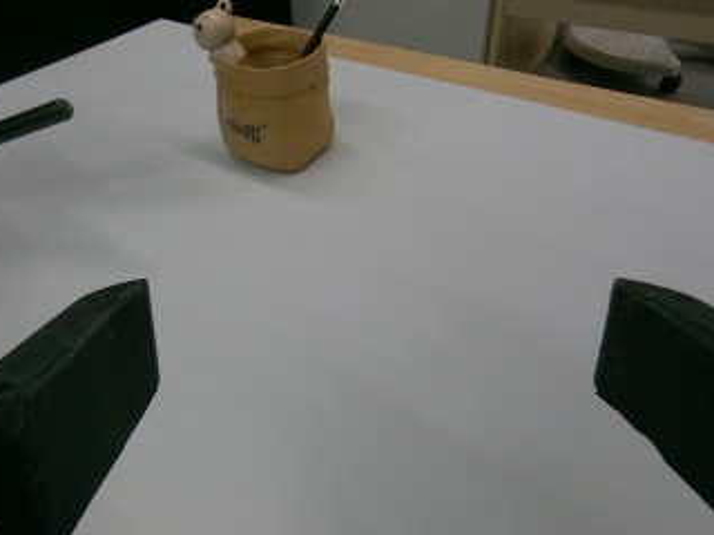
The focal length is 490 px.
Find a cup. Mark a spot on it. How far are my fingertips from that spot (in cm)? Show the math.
Where the fingertips would meet: at (369, 294), depth ≈ 11.2 cm
Cup: at (271, 101), depth ≈ 31.1 cm
Ahead = object depth - fingertip depth = 31.1 - 11.2 = 19.9 cm
Right of the fingertips ≈ -4.8 cm
Down from the fingertips ≈ -11.2 cm
Total distance = sqrt(ahead^2 + right^2 + down^2) = sqrt(19.9^2 + (-4.8)^2 + (-11.2)^2) = 23.3 cm
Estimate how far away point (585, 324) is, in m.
0.235
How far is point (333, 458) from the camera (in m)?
0.197
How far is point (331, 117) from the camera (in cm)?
34.9
